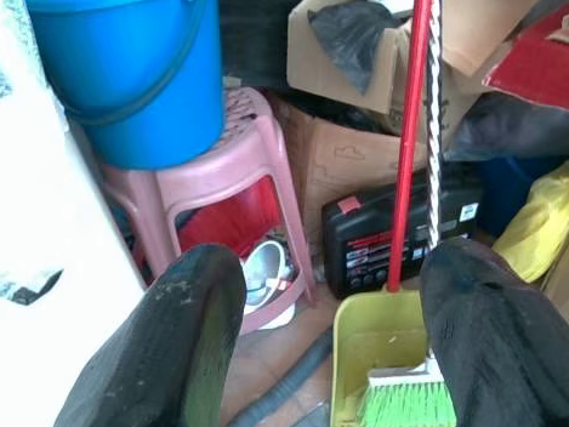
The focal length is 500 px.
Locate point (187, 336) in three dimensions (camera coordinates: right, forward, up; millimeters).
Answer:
(-13, 66, -17)

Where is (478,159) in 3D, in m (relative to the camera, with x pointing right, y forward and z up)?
(0.357, 0.901, 0.099)

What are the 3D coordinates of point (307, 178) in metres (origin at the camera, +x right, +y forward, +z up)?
(0.045, 0.948, 0.065)

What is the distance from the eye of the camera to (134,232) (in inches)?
30.78

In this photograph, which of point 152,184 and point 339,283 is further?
point 339,283

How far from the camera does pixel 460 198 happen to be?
0.91 metres

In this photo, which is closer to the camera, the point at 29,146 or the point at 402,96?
the point at 29,146

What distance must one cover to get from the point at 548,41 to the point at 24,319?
0.61 meters

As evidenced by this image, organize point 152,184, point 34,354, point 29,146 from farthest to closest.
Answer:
point 152,184 > point 34,354 > point 29,146

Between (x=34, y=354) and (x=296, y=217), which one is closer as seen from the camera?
(x=34, y=354)

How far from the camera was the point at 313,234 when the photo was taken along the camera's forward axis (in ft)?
3.36

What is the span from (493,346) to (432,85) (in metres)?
0.68

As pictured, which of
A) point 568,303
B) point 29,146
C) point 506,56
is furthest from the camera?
point 568,303

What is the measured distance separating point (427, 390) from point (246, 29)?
26.58 inches

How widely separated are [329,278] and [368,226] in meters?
0.16

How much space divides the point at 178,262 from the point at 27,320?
0.42m

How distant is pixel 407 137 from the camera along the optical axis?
705 millimetres

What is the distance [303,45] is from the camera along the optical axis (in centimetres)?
80.6

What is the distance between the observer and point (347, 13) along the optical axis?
754 millimetres

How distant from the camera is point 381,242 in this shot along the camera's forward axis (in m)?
0.92

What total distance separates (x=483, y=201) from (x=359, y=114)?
31.3 cm

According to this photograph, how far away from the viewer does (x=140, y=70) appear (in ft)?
1.92

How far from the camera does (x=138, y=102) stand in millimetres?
604
